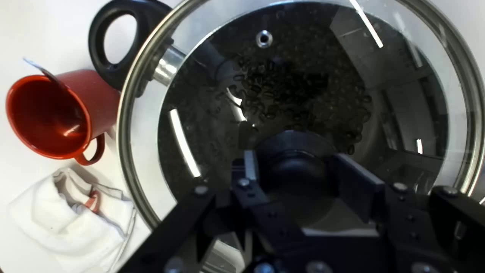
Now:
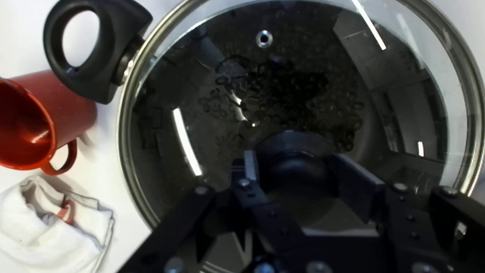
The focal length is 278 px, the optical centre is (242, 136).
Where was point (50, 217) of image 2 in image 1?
[78, 206]
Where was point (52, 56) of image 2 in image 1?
[95, 54]
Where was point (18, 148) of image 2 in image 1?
[54, 139]
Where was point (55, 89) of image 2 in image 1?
[89, 86]
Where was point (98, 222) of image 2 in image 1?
[122, 211]
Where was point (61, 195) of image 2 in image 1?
[89, 185]
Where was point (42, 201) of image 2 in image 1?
[72, 191]
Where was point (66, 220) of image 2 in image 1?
[92, 210]
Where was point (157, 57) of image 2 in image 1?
[187, 54]
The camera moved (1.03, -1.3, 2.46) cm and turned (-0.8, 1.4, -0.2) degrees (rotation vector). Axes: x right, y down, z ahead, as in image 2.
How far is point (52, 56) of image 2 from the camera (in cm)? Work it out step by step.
Match in image 1: (95, 54)
Lens distortion: small
Corrected for the turn = (95, 54) rotated by (0.8, -1.4, 0.2) degrees = (86, 48)
Parallax in x = 86 - 52 = 34 px
Pixels from centre = 86 - 242 = -156 px
Depth = (focal length * move right - pixels from centre * move ahead) / parallax = (278 * 1.03 - (-156) * 2.46) / 34 = (286.34 - (-383.76)) / 34 = 670.1 / 34 = 19.7 cm
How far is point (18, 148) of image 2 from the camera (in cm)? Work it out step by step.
Match in image 1: (54, 139)
Lens distortion: small
Corrected for the turn = (54, 139) rotated by (0.8, -1.4, 0.2) degrees = (44, 134)
Parallax in x = 44 - 18 = 26 px
Pixels from centre = 44 - 242 = -198 px
Depth = (focal length * move right - pixels from centre * move ahead) / parallax = (278 * 1.03 - (-198) * 2.46) / 26 = (286.34 - (-487.08)) / 26 = 773.42 / 26 = 29.7 cm
